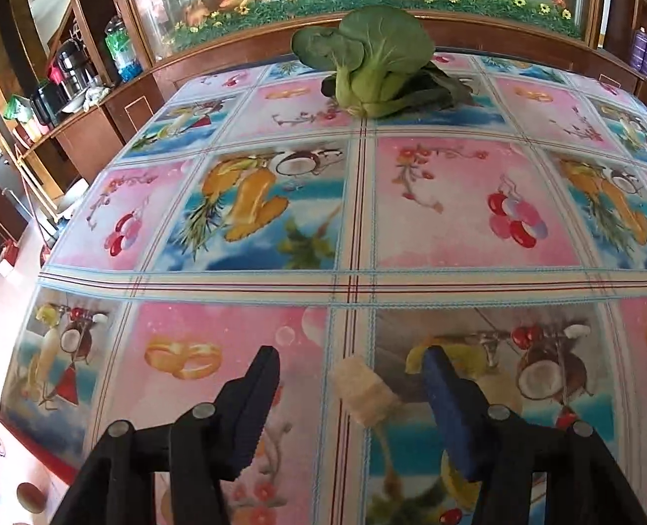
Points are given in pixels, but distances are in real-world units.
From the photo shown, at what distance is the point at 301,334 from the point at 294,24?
1073mm

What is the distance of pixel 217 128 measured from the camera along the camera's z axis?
11.24 inches

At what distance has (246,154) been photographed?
9.43 inches

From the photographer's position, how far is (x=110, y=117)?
36.22 inches

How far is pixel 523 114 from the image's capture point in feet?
0.746

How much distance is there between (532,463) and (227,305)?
0.149 m

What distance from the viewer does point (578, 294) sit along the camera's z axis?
12.0cm

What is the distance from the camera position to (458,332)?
12.5 cm

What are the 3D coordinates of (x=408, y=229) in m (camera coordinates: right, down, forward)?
(0.047, -0.019, 0.165)

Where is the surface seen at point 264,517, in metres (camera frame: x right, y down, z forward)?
(-0.027, 0.105, 0.092)

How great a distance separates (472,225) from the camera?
15.8 cm

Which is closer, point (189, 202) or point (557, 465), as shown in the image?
point (557, 465)

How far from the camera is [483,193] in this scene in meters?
0.172

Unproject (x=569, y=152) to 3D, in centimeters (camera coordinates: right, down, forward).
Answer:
(21.0, -10.0, 18.9)

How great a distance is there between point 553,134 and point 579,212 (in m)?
0.110

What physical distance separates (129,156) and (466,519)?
41.3 centimetres

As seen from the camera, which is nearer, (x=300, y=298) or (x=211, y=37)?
(x=300, y=298)

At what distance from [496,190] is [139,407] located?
0.249m

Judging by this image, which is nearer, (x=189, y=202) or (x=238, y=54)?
(x=189, y=202)

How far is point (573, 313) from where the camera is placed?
11.5 centimetres

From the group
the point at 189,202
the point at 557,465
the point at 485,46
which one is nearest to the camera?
the point at 557,465

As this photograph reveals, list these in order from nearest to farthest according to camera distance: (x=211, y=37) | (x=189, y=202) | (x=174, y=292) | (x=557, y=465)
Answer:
(x=557, y=465) → (x=174, y=292) → (x=189, y=202) → (x=211, y=37)

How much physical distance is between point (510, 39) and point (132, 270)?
48.66 inches
